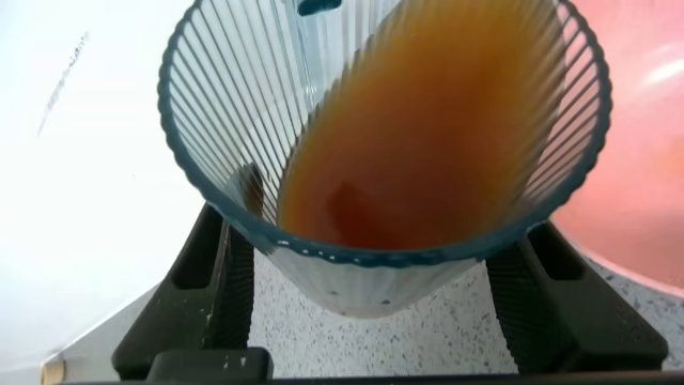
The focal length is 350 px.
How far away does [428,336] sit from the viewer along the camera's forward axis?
10.17 inches

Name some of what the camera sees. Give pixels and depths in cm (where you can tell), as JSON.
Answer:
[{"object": "ribbed blue-grey cup", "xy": [386, 160]}, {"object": "reddish-brown liquid", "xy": [429, 127]}, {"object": "bowl", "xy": [641, 183], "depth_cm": 17.9}]

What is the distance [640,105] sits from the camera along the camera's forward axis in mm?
181

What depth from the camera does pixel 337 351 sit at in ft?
1.028

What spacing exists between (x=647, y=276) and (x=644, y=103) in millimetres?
102

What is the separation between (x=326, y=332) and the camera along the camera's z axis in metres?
0.324

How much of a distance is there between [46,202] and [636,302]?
18.92 inches

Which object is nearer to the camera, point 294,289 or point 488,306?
point 488,306

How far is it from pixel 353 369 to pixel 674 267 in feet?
0.771

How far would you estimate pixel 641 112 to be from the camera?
0.181 metres

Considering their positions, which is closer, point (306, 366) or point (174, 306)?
point (174, 306)

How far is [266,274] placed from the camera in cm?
39.5

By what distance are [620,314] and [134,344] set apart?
0.097 meters

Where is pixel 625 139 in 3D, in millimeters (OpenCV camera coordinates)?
(157, -28, 185)

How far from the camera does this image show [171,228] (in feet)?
1.473

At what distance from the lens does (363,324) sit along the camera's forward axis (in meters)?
0.298

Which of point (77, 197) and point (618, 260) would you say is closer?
point (618, 260)

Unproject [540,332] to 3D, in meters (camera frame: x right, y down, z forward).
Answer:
(0.047, 0.032, 0.078)
